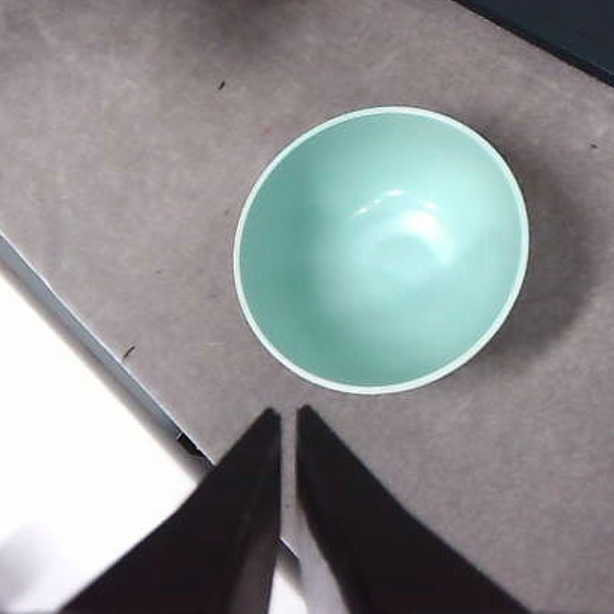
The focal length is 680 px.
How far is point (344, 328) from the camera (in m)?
0.31
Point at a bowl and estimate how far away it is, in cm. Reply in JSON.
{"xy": [382, 249], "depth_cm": 32.4}
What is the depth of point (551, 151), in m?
0.31
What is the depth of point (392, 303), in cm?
31.8
